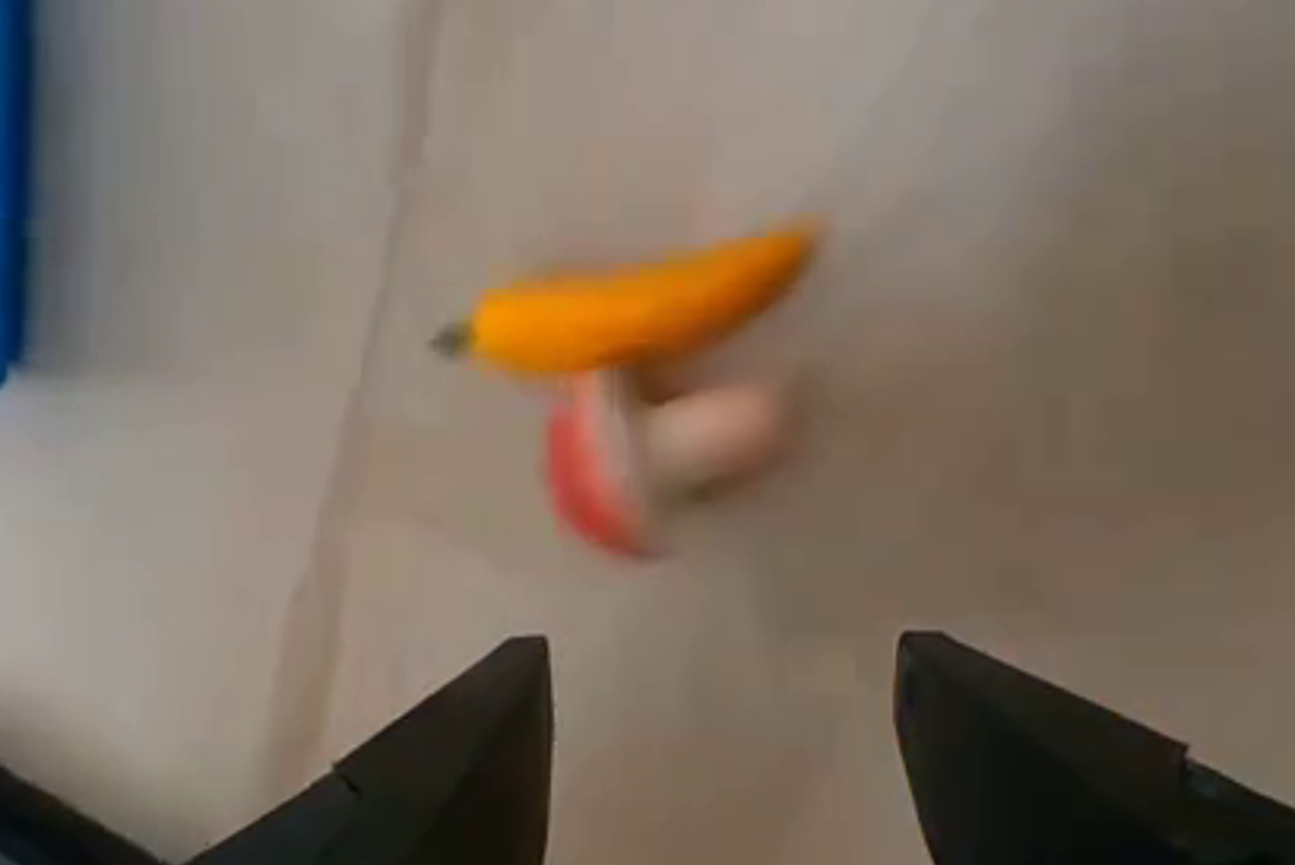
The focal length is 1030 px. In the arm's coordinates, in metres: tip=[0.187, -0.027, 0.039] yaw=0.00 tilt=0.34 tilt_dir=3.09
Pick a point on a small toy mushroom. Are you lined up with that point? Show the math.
Small toy mushroom: pixel (638, 457)
Where the gripper would land: (808, 529)
Error right in the image: about -0.021 m
Error up in the image: about 0.014 m
Image right, in the arm's axes = (cos(yaw), sin(yaw)) = (cos(0.00), sin(0.00)) = (1.000, 0.000)
Image up, in the arm's axes = (-sin(yaw), cos(yaw)) = (0.000, 1.000)
Move = error right * image right + error up * image up = -0.021 * (1.000, 0.000) + 0.014 * (0.000, 1.000) = (-0.021, 0.014) m
New position = tip + move = (0.187, -0.027) + (-0.021, 0.014) = (0.166, -0.013) m
Distance to move = sqrt((-0.021)^2 + 0.014^2) = 0.025 m
Lined up (within 0.02 m)? 0.025 >= 0.02, so no
